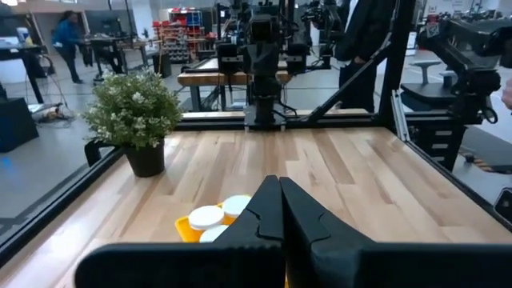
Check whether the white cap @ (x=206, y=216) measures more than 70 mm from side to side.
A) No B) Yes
A
